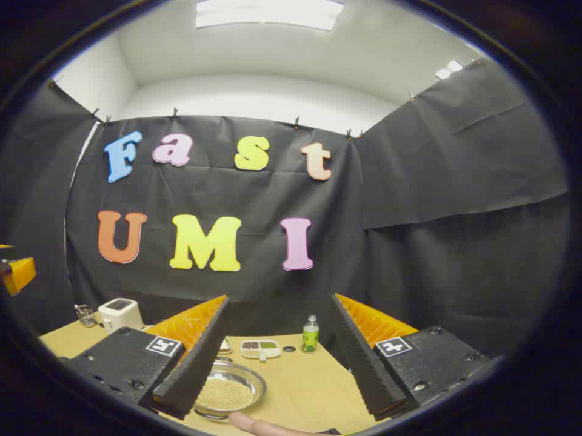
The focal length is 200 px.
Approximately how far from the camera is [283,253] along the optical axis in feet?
3.285

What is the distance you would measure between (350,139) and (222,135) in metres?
0.955

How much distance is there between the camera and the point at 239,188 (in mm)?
1060

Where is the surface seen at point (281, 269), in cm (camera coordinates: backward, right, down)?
(-97.7, -4.7, 30.5)

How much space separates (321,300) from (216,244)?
2.205ft

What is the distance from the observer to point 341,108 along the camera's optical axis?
222.9 centimetres

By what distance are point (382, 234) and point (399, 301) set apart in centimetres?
41.2

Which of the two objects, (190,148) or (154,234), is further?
(190,148)

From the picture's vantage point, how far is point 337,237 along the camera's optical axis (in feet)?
3.612

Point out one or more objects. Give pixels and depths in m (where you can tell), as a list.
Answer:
- green bottle (310, 335): 0.596 m
- similar pinkish-brown rod (259, 427)
- small divided tray (260, 347): 0.615 m

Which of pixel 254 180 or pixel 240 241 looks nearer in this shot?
pixel 240 241

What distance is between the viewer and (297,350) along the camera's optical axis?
24.65 inches

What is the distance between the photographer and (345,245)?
1084 mm

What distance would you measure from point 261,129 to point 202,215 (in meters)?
0.786

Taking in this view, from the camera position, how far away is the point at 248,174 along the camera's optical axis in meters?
1.100

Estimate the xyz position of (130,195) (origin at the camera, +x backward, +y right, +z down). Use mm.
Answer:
(-784, -865, -149)

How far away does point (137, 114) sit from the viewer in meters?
1.213

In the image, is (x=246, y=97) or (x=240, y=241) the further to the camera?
(x=246, y=97)
